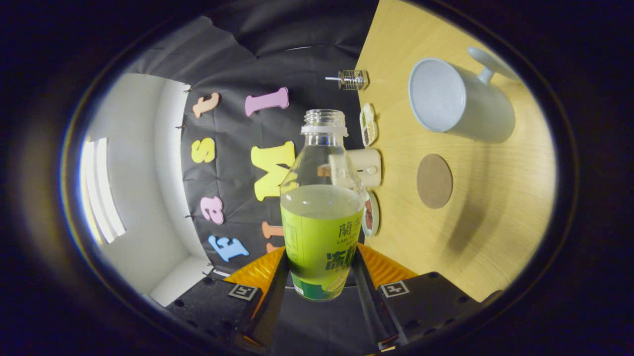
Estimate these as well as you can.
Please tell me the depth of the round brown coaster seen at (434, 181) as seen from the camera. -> 0.232m
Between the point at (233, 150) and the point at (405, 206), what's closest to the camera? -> the point at (405, 206)
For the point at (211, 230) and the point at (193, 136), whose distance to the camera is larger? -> the point at (211, 230)
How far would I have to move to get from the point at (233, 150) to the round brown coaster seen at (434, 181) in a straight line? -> 0.950m
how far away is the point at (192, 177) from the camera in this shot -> 0.859m
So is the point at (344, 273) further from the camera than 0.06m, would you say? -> yes
